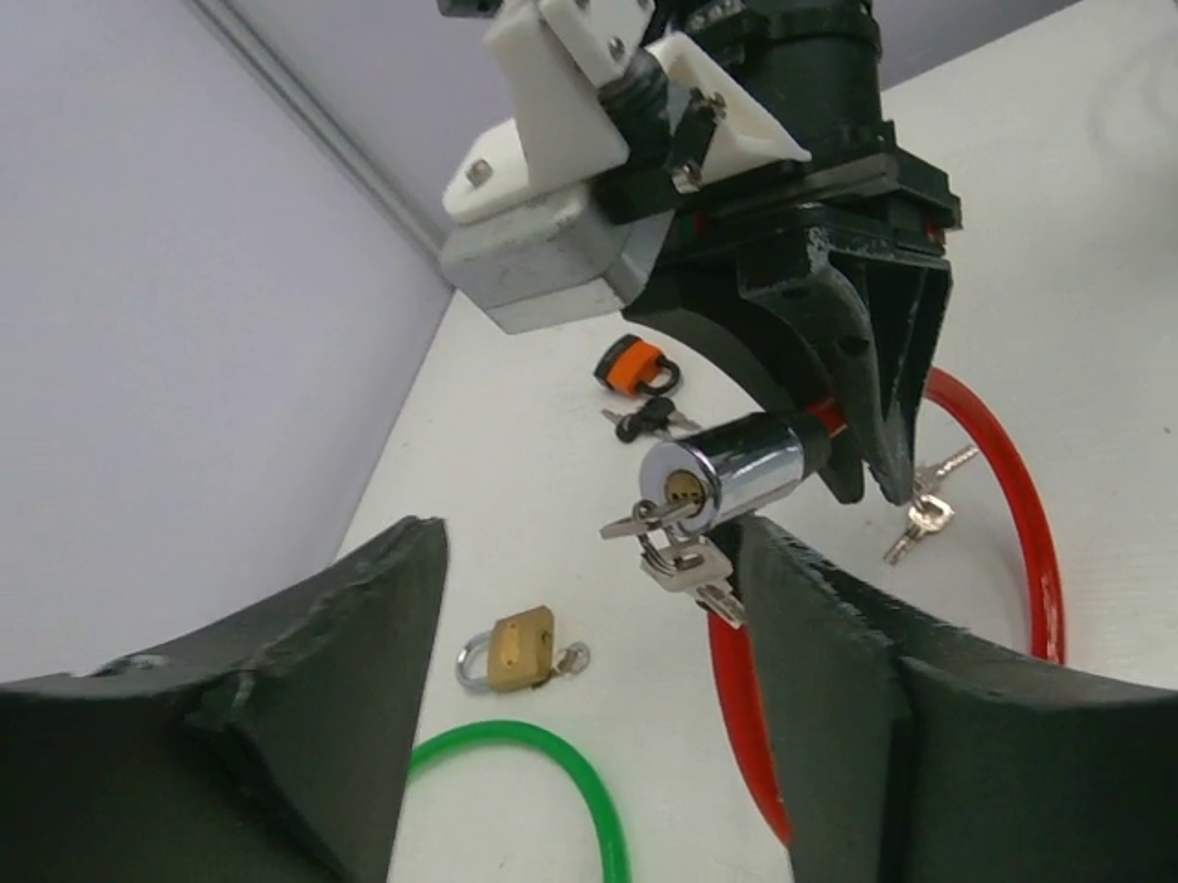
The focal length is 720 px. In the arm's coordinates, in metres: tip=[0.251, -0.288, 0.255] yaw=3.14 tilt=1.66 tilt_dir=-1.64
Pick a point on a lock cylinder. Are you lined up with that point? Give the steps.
Lock cylinder: at (733, 468)
Going straight down, the gripper lands at: (929, 845)
Gap right in the image ~ 0.024 m (measured parallel to the ground, though from here the point appears left of the landing spot)
Gap up in the image ~ 0.026 m
Image right, in the arm's axes = (cos(yaw), sin(yaw)) = (cos(3.14), sin(3.14)) = (-1.000, 0.002)
Image up, in the arm's axes = (-sin(yaw), cos(yaw)) = (-0.002, -1.000)
Move = gap right * image right + gap up * image up = 0.024 * (-1.000, 0.002) + 0.026 * (-0.002, -1.000) = (-0.024, -0.026) m
New position = tip + move = (0.251, -0.288) + (-0.024, -0.026) = (0.227, -0.314) m
Distance to move = sqrt((-0.024)**2 + (-0.026)**2) = 0.035 m
Lined up (within 0.02 m)? 0.035 >= 0.02, so no
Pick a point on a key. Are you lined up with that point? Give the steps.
Key: at (930, 514)
Going straight down, the gripper lands at: (929, 845)
Gap right in the image ~ 0.049 m
Gap up in the image ~ 0.143 m
Image right, in the arm's axes = (cos(yaw), sin(yaw)) = (cos(3.14), sin(3.14)) = (-1.000, 0.002)
Image up, in the arm's axes = (-sin(yaw), cos(yaw)) = (-0.002, -1.000)
Move = gap right * image right + gap up * image up = 0.049 * (-1.000, 0.002) + 0.143 * (-0.002, -1.000) = (-0.049, -0.143) m
New position = tip + move = (0.251, -0.288) + (-0.049, -0.143) = (0.202, -0.431) m
Distance to move = sqrt((-0.049)**2 + (-0.143)**2) = 0.151 m
Lined up (within 0.02 m)? 0.151 >= 0.02, so no
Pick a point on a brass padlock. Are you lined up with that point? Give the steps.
Brass padlock: at (521, 639)
Going straight down, the gripper lands at: (929, 845)
Gap right in the image ~ -0.198 m
Gap up in the image ~ 0.146 m
Image right, in the arm's axes = (cos(yaw), sin(yaw)) = (cos(3.14), sin(3.14)) = (-1.000, 0.002)
Image up, in the arm's axes = (-sin(yaw), cos(yaw)) = (-0.002, -1.000)
Move = gap right * image right + gap up * image up = -0.198 * (-1.000, 0.002) + 0.146 * (-0.002, -1.000) = (0.198, -0.146) m
New position = tip + move = (0.251, -0.288) + (0.198, -0.146) = (0.449, -0.434) m
Distance to move = sqrt(0.198**2 + (-0.146)**2) = 0.246 m
Lined up (within 0.02 m)? 0.246 >= 0.02, so no
